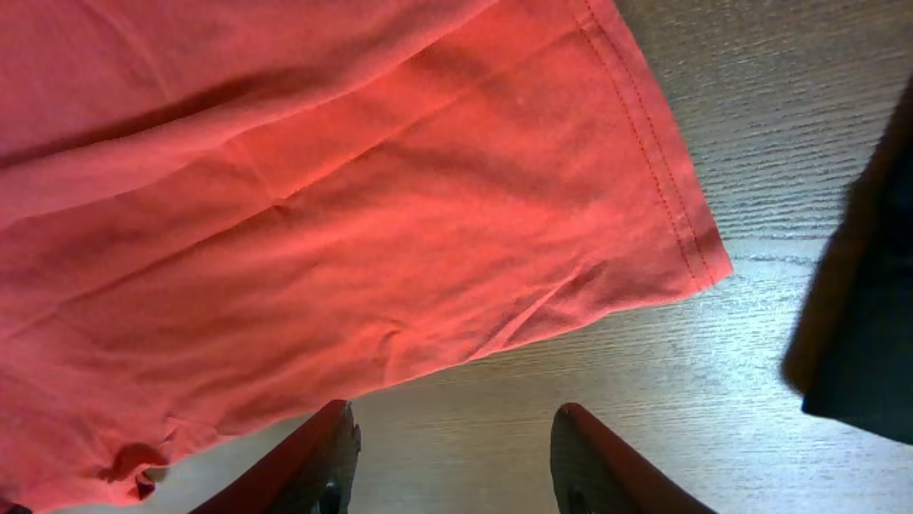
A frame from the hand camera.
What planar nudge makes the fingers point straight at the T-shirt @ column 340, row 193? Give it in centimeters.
left 5.4 cm, up 0.7 cm

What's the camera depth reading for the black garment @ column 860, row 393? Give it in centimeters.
19.7 cm

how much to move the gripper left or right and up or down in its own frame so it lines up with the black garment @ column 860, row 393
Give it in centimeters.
right 17.6 cm, down 6.5 cm

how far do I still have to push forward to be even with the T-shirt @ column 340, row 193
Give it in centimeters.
13.8 cm

